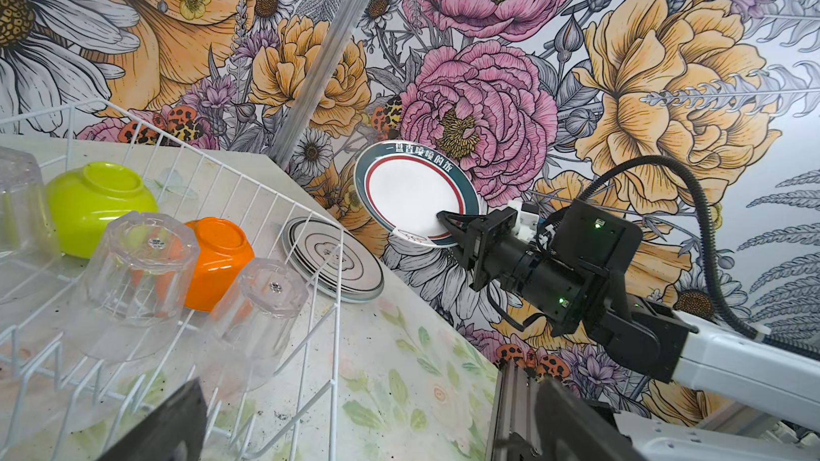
The remaining forward travel before the fingers are even with the teal-rimmed plate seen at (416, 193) is 0.410 m.
With respect to the gripper tips, the lateral displacement of the teal-rimmed plate is 0.075 m right.
